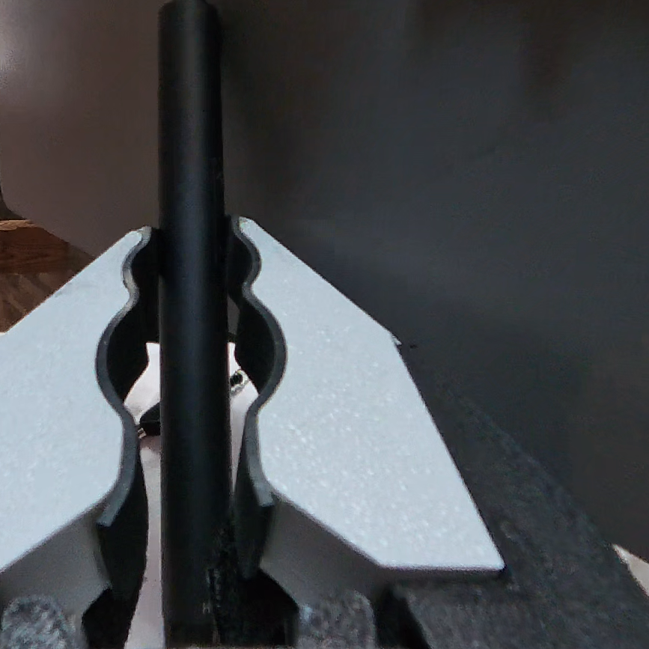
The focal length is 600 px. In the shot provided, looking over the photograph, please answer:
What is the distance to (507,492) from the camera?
8.0 centimetres

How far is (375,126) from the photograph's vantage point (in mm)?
122

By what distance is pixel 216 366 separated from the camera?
0.135 metres

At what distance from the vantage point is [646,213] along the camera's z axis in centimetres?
9.3

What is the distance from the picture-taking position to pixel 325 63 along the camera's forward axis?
0.423ft

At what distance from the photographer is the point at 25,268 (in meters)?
3.037

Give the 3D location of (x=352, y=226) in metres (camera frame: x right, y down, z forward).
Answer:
(0.004, -0.022, 0.130)

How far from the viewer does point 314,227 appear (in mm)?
139

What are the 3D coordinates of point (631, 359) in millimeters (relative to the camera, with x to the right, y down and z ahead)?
(41, 4, 97)

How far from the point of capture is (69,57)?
228 mm

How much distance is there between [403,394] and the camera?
0.300 ft

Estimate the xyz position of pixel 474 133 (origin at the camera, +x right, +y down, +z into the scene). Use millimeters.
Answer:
(24, -34, 108)
